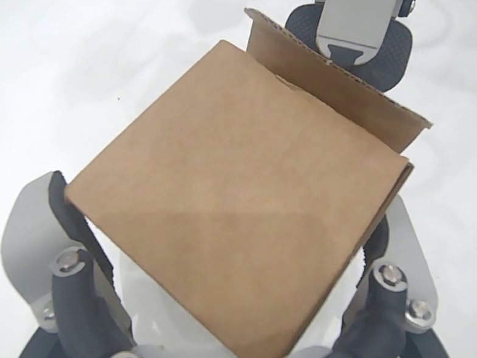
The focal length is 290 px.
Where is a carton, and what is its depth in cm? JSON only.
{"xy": [240, 196], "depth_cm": 9.3}
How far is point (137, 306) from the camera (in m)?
0.152
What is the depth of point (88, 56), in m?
0.211
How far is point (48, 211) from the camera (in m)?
0.087
